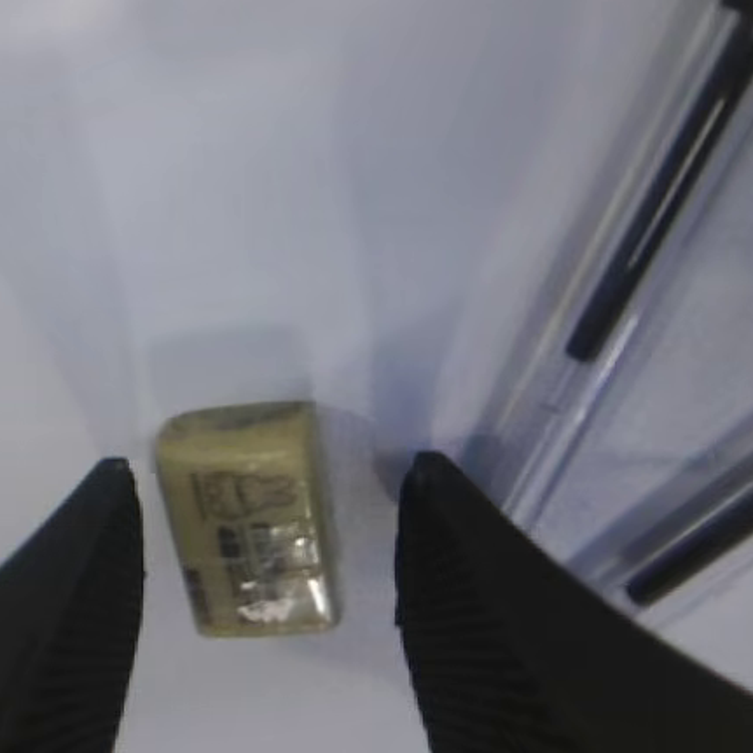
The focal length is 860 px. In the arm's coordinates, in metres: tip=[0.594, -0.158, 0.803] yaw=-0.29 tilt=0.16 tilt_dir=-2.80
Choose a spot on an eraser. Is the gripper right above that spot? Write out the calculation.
Eraser: pixel (247, 514)
Going straight down, the gripper lands at: (262, 480)
Error right in the image ≈ -0.002 m
Error up in the image ≈ -0.003 m
Image right, in the arm's axes = (cos(yaw), sin(yaw)) = (cos(-0.29), sin(-0.29)) = (0.958, -0.286)
Image up, in the arm's axes = (-sin(yaw), cos(yaw)) = (0.286, 0.958)
Move = error right × image right + error up × image up = -0.002 × (0.958, -0.286) + (-0.003) × (0.286, 0.958) = (-0.003, -0.002) m
Target = tip + move = (0.594, -0.158) + (-0.003, -0.002) = (0.591, -0.160) m
Length of the move = √((-0.003)² + (-0.002)²) = 0.004 m
Lined up (within 0.02 m)? 0.004 < 0.02, so yes
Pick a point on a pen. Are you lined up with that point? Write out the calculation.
Pen: pixel (661, 248)
Going straight down, the gripper lands at: (262, 480)
Error right in the image ≈ 0.049 m
Error up in the image ≈ 0.034 m
Image right, in the arm's axes = (cos(yaw), sin(yaw)) = (cos(-0.29), sin(-0.29)) = (0.958, -0.286)
Image up, in the arm's axes = (-sin(yaw), cos(yaw)) = (0.286, 0.958)
Move = error right × image right + error up × image up = 0.049 × (0.958, -0.286) + 0.034 × (0.286, 0.958) = (0.057, 0.019) m
Target = tip + move = (0.594, -0.158) + (0.057, 0.019) = (0.651, -0.139) m
Length of the move = √(0.057² + 0.019²) = 0.060 m
Lined up (within 0.02 m)? 0.060 ≥ 0.02, so no
